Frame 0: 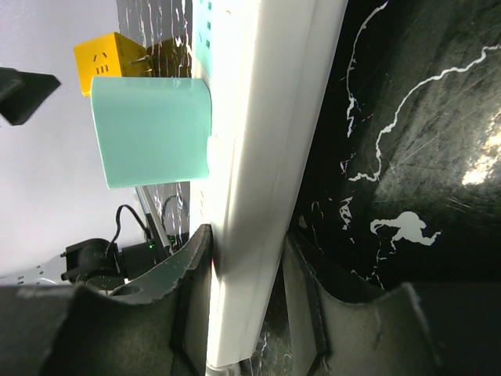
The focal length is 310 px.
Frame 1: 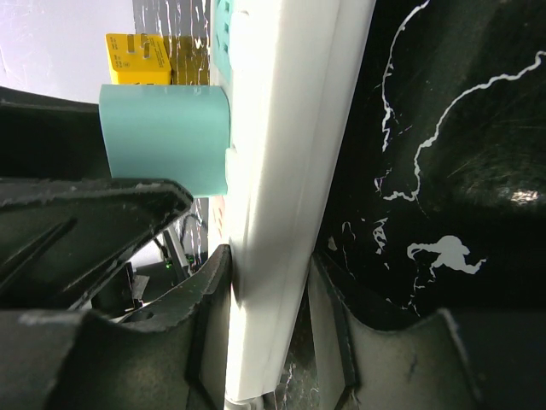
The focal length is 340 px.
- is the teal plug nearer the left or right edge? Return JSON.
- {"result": "left"}
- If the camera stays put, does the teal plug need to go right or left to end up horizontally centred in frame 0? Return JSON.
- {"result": "right"}
